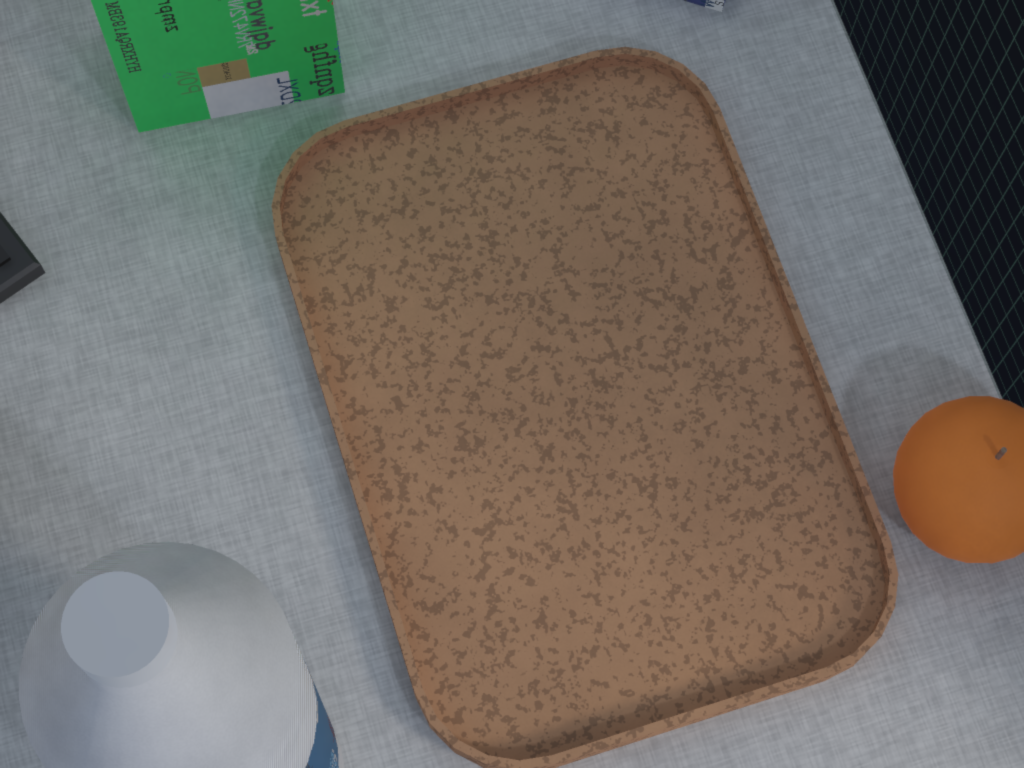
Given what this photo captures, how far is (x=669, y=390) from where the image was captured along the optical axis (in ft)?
2.938

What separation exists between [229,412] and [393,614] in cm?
12.5

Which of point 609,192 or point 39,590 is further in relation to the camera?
point 609,192

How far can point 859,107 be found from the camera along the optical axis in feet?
3.111

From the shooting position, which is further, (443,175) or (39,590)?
(443,175)

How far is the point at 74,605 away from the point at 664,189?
457 mm

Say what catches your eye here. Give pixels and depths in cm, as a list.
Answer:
- tray [579,410]: 89.2 cm

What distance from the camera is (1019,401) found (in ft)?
4.233

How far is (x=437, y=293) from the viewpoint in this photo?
0.909m

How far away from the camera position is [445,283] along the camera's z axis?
91.1cm

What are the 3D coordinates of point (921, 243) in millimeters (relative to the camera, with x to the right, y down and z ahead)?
(194, -66, 925)

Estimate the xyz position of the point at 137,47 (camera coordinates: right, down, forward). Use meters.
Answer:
(-0.165, -0.149, 0.864)

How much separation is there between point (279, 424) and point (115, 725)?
0.328 meters

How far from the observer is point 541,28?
96.0cm

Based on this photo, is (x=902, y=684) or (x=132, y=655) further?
(x=902, y=684)

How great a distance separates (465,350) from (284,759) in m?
0.302

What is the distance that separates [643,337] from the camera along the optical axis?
2.966 feet

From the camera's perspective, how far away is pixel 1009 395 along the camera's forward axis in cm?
130.5
